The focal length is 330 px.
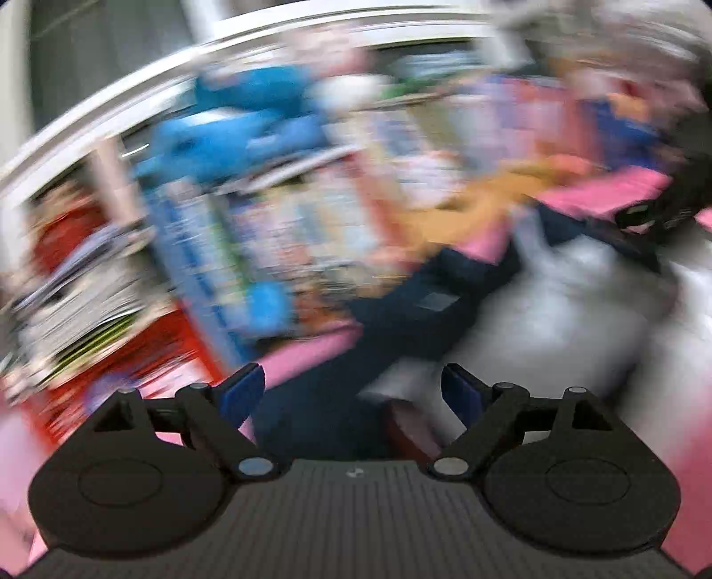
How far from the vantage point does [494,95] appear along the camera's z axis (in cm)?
62.2

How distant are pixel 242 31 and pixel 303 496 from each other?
2.545 ft

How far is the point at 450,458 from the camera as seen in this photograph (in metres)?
0.063

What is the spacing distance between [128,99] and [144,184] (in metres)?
0.243

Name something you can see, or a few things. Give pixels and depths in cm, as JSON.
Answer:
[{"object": "navy-and-grey garment", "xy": [400, 307], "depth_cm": 34.6}, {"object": "white ledge", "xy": [133, 93], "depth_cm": 48.0}]

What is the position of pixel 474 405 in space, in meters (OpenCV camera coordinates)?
(0.042, 0.041, 0.108)

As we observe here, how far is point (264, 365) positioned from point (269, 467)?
1.319 ft

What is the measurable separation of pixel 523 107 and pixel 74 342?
3.229ft

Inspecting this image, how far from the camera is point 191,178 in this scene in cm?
41.9

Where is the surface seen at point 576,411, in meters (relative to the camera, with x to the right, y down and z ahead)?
(0.066, 0.036, 0.078)

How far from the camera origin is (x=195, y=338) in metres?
0.419

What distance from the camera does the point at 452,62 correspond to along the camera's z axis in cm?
61.6

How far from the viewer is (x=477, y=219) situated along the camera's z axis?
0.590 meters

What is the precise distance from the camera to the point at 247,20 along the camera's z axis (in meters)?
0.510

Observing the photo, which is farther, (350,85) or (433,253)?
(350,85)

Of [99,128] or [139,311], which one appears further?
[99,128]

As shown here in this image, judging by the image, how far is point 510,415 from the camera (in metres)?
0.078

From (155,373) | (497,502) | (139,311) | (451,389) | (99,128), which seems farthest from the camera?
(99,128)
